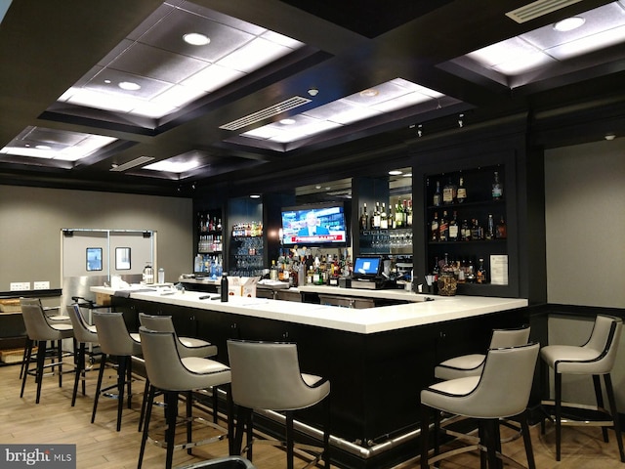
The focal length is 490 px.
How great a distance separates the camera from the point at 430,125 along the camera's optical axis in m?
4.79

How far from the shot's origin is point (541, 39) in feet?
11.0

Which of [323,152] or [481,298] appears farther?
[323,152]

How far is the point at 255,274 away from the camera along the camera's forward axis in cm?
809

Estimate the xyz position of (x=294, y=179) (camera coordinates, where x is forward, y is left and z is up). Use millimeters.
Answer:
(7113, 264, 807)

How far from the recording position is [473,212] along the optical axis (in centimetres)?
507

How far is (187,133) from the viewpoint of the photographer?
504 cm

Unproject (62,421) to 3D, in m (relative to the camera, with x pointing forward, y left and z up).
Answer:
(4.41, 2.26, -1.69)

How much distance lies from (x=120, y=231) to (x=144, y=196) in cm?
72

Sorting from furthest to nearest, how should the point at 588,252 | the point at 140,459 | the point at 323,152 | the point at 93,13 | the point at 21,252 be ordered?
the point at 21,252 > the point at 323,152 > the point at 588,252 > the point at 140,459 > the point at 93,13

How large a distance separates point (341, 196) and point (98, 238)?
4158 mm

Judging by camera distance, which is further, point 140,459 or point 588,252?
point 588,252

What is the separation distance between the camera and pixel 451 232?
5.00 meters

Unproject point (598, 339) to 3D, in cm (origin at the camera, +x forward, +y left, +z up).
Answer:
(384, -226, -83)

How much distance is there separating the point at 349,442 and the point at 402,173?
3.69 m

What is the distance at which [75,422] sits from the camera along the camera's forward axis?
14.3 ft

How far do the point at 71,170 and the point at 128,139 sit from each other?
2.77 m

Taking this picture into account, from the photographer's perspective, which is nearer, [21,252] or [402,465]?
[402,465]

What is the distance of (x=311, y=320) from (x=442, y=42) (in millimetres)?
1900

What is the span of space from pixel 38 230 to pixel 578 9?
7510mm

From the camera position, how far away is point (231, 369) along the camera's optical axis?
282cm

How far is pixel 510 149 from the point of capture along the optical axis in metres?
4.47

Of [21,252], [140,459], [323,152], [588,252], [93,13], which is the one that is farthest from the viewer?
[21,252]
